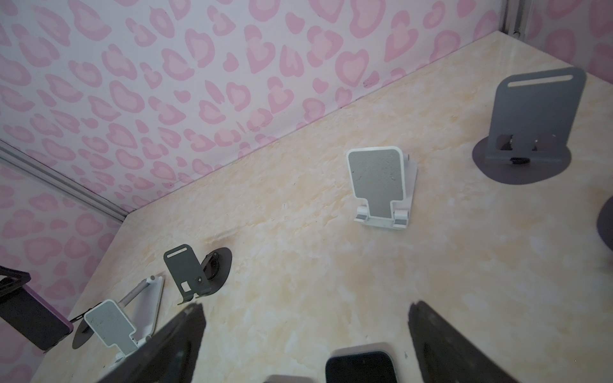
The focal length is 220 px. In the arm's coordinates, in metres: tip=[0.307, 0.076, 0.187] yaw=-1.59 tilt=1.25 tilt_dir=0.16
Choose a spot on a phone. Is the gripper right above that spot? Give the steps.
Phone: pixel (369, 367)
Where the gripper would land: (385, 359)
Offset right in the image ≈ -0.017 m
Offset up in the image ≈ -0.004 m
Image right, in the arm's axes = (cos(yaw), sin(yaw)) = (cos(-1.59), sin(-1.59)) = (-0.019, -1.000)
Image up, in the arm's axes = (-sin(yaw), cos(yaw)) = (1.000, -0.019)
Move = offset right × image right + offset up × image up = -0.017 × (-0.019, -1.000) + (-0.004) × (1.000, -0.019) = (-0.004, 0.017) m
Goal = tip + move = (0.307, 0.076) + (-0.004, 0.017) = (0.303, 0.093) m
Length of the move = √((-0.004)² + 0.017²) = 0.017 m
Lined up (within 0.02 m)? 0.017 < 0.02, so yes
